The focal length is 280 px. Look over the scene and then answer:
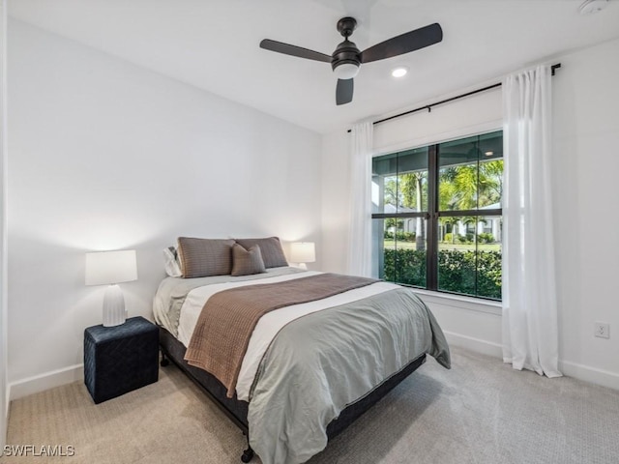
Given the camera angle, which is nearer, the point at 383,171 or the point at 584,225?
the point at 584,225

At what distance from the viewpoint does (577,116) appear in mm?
2357

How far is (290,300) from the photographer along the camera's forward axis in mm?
1756

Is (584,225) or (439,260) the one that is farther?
(439,260)

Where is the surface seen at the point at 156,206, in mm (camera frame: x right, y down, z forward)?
(-1466, -245, 2719)

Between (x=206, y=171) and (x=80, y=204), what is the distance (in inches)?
45.8

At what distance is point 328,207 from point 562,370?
10.2 feet

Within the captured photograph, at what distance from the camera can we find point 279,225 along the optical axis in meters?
3.85

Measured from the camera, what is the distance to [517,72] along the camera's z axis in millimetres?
2580

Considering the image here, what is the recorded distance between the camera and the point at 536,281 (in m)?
2.46

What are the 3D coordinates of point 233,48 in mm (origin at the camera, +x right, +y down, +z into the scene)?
(-626, -1512, 2346)

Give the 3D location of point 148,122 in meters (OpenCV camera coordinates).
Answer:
(-1.52, -1.03, 2.68)

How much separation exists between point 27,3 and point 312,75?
2094mm

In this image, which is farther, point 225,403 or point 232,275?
point 232,275

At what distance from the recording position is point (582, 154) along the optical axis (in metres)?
2.33

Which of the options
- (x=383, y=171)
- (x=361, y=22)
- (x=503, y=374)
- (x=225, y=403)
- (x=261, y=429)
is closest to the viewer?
(x=261, y=429)

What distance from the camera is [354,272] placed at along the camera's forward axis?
12.5 ft

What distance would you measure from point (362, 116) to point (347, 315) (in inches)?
115

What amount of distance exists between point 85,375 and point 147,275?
865 mm

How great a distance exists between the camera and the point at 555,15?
77.4 inches

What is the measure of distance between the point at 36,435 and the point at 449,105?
167 inches

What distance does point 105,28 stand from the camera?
2141mm

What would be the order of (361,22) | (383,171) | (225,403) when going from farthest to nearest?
(383,171), (361,22), (225,403)
